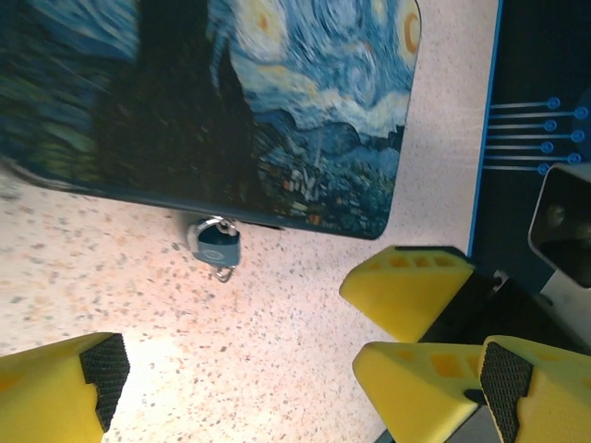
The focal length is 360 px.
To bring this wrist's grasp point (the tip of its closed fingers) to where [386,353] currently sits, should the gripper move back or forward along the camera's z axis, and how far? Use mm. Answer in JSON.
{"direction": "forward", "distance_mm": 34}

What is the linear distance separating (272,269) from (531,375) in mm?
178

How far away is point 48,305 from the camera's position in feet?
0.462

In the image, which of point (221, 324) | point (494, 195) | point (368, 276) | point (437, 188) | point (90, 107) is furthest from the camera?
point (494, 195)

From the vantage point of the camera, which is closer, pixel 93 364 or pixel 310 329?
pixel 93 364

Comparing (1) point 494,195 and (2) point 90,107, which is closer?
(2) point 90,107

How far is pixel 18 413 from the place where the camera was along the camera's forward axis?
2.38 inches

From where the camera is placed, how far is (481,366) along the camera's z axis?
93 mm

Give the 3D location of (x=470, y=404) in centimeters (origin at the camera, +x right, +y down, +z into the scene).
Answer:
(5.4, 5.7, 11.0)

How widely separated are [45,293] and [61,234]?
24mm

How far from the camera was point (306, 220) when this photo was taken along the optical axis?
0.139 meters

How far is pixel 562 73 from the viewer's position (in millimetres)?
589

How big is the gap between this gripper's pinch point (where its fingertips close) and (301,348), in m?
0.194

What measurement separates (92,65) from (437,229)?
18.79 inches

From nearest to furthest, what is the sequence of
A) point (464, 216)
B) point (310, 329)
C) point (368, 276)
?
point (368, 276), point (310, 329), point (464, 216)

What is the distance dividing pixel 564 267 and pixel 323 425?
0.814ft

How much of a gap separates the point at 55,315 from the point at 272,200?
10.1cm

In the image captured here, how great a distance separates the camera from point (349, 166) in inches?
6.21

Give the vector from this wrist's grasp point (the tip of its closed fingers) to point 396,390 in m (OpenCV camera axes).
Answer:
(0.034, 0.025, 0.031)

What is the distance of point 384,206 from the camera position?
18.9 cm

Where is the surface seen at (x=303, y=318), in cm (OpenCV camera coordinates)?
(0.6, 7.5, 27.4)

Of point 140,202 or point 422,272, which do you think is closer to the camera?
point 140,202

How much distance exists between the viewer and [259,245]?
0.745 feet

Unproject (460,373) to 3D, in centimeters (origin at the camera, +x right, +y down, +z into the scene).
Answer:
(5.6, 5.1, 12.0)

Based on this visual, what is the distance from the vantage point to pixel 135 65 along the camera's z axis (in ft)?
0.270

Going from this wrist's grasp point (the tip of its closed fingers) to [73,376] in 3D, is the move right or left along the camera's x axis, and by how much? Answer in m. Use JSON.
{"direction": "left", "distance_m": 0.047}

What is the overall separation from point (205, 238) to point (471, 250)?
61.2cm
